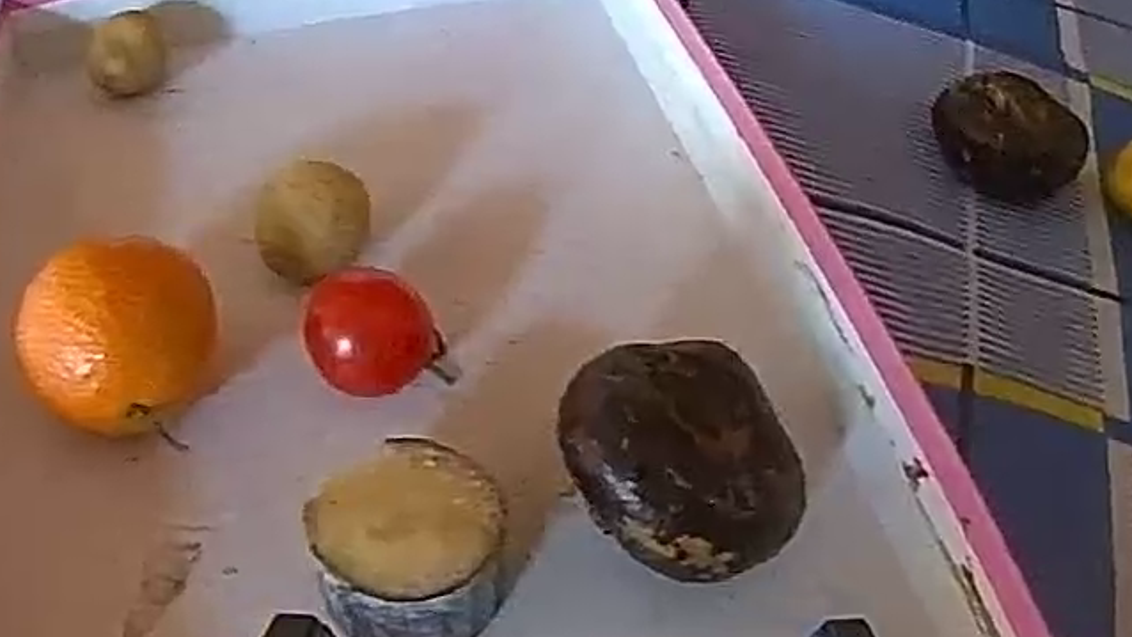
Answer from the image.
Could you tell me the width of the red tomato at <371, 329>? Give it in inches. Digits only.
1.0
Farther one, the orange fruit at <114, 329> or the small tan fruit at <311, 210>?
small tan fruit
